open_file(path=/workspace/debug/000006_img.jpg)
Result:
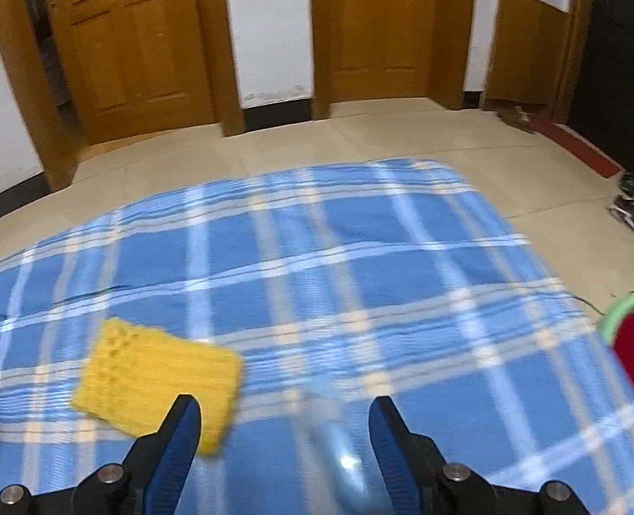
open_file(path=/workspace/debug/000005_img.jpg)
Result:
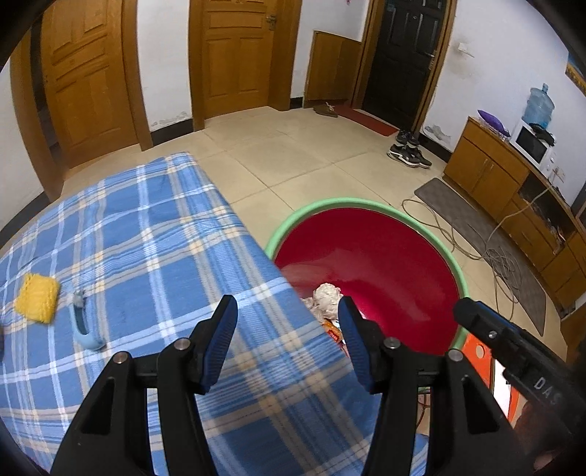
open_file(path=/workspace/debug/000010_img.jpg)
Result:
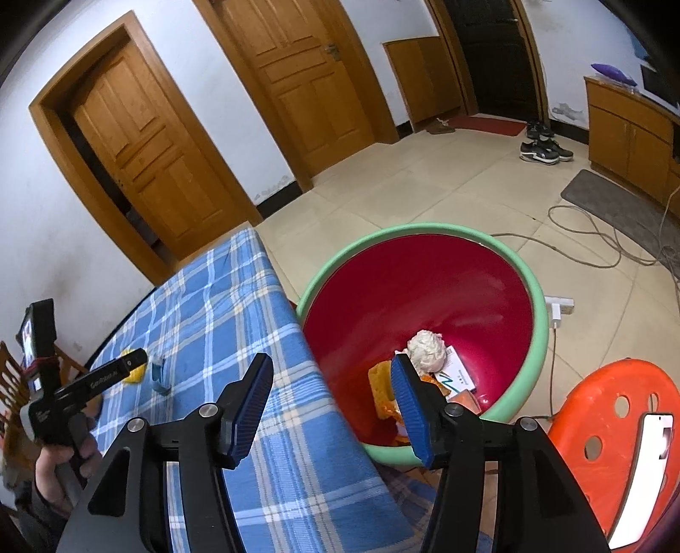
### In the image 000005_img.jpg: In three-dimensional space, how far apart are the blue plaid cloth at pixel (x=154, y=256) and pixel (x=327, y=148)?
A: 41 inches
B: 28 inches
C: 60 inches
C

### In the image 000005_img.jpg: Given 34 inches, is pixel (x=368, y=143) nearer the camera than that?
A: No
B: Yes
A

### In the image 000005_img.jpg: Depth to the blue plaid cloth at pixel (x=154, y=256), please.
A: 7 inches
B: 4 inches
A

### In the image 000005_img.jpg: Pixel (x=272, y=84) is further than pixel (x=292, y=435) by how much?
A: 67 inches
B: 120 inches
A

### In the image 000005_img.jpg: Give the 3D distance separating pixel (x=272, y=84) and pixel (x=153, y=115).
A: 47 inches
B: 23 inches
A

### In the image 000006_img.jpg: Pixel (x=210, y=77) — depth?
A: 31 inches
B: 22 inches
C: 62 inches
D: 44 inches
C

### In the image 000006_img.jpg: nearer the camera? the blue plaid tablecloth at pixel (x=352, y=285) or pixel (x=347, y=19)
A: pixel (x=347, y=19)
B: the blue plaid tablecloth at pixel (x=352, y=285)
B

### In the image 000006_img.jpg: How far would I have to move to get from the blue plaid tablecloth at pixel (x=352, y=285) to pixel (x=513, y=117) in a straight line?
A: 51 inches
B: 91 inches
B

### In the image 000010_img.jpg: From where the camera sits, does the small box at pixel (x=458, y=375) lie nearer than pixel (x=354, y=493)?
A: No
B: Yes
A

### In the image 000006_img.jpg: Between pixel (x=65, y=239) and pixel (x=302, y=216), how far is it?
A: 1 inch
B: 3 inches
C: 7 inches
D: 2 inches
C

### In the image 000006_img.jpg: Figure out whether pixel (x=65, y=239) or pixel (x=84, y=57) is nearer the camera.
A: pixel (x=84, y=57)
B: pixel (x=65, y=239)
B

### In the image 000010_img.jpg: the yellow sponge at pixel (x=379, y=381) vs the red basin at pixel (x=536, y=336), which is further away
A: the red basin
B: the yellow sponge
B

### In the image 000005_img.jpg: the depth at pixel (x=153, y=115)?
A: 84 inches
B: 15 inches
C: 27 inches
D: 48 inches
D

